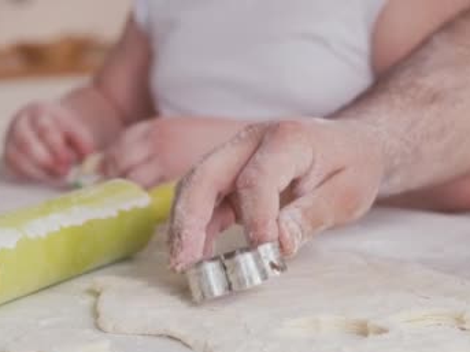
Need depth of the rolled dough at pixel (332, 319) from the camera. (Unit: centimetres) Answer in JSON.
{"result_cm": 96.5}
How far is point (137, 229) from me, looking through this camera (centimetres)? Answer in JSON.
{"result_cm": 111.4}
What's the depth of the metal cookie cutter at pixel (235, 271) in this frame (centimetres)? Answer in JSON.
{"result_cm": 98.6}
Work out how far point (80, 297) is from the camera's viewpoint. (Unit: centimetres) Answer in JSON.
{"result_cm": 103.7}
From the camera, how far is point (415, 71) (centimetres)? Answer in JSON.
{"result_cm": 120.4}
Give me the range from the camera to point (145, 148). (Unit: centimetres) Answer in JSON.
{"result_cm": 129.2}
